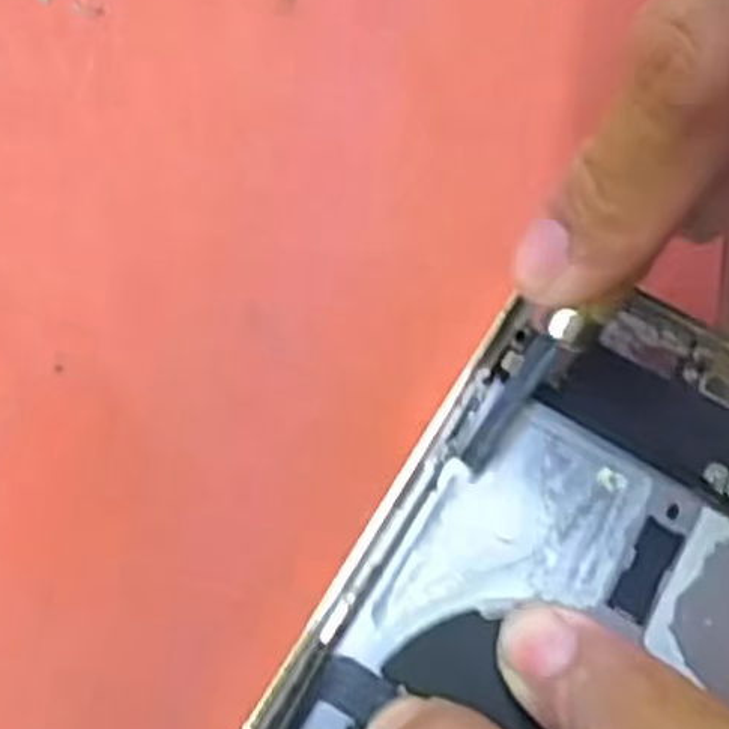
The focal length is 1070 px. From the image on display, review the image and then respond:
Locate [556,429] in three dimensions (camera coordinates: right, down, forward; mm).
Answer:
(31, 10, 179)

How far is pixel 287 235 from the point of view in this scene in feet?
0.625

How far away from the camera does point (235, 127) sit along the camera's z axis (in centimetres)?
19.8

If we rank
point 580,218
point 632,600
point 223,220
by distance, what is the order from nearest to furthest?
point 580,218
point 632,600
point 223,220

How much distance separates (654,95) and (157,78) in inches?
4.14

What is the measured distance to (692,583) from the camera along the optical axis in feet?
0.561

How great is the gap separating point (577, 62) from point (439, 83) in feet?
0.091

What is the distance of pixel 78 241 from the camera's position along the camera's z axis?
0.609 feet

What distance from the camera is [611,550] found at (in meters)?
0.172

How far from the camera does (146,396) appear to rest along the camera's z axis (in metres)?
0.175

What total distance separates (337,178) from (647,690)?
0.102 metres

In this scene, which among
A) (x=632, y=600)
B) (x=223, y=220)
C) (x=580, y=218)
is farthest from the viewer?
(x=223, y=220)

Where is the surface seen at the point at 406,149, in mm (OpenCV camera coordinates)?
(8, -40, 200)

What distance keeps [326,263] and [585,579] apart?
68 millimetres

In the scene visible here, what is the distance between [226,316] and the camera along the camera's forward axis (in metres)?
0.183

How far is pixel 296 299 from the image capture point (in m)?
0.185

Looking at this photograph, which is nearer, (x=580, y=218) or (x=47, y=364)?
(x=580, y=218)

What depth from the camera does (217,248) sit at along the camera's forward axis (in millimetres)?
188

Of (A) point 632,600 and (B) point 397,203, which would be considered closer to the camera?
(A) point 632,600

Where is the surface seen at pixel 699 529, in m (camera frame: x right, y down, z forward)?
(0.053, 0.026, 0.175)

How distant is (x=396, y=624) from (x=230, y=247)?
7.0 centimetres

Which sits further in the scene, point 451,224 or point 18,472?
point 451,224
